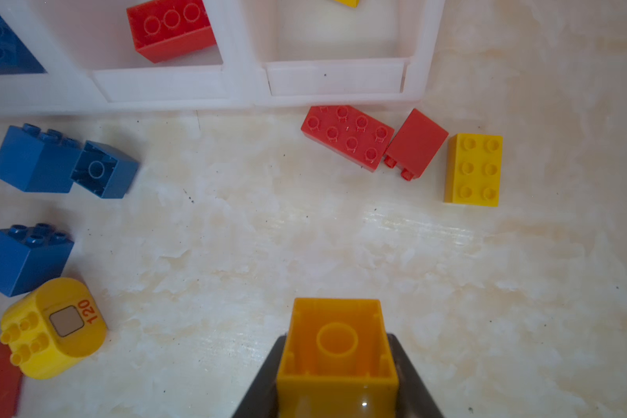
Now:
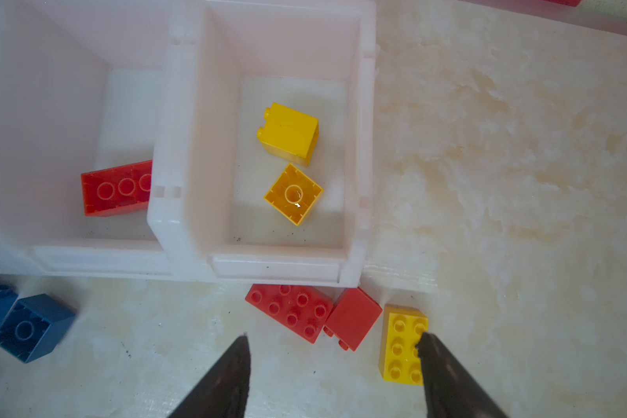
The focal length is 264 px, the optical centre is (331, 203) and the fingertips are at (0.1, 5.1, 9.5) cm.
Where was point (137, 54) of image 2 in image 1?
out of view
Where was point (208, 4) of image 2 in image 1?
out of view
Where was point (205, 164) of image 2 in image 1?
out of view
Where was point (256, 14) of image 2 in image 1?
out of view
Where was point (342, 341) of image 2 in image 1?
[406, 169]
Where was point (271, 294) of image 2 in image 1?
[328, 119]
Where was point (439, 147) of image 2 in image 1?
out of view
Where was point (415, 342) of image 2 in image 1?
[488, 160]
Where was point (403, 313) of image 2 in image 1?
[473, 133]
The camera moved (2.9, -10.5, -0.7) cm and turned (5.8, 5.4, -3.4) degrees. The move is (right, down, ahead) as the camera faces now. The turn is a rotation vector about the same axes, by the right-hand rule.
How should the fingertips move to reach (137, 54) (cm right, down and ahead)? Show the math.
In image 1: out of view, so can't triangulate
Depth by eye ≈ 22.3 cm
Right of the camera ≈ -16.5 cm
Down from the camera ≈ -11.7 cm
Offset = (right, down, depth) - fingertips = (-16.5, -11.7, 22.3) - (0.1, 5.1, 9.5) = (-16.6, -16.8, 12.8) cm
Would the fingertips close on that exact spot? no
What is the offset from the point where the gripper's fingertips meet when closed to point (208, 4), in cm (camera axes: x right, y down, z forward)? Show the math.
In image 1: out of view, so can't triangulate
Depth by eye ≈ 17.2 cm
Right of the camera ≈ -8.0 cm
Down from the camera ≈ -12.1 cm
Offset = (right, down, depth) - fingertips = (-8.0, -12.1, 17.2) - (0.1, 5.1, 9.5) = (-8.1, -17.2, 7.7) cm
Would the fingertips close on that exact spot? no
